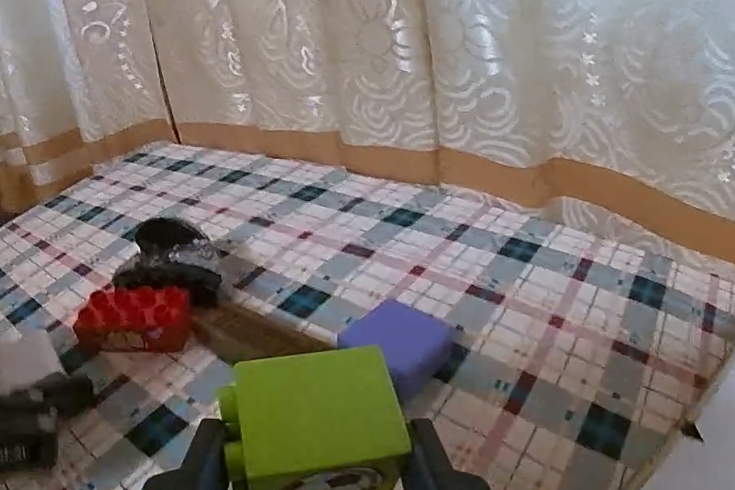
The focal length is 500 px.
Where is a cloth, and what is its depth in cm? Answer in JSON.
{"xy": [509, 330], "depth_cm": 23.4}
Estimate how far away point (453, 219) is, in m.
0.328
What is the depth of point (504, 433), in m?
0.189
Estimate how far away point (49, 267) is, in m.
0.347
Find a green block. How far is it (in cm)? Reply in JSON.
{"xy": [317, 433], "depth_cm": 11.1}
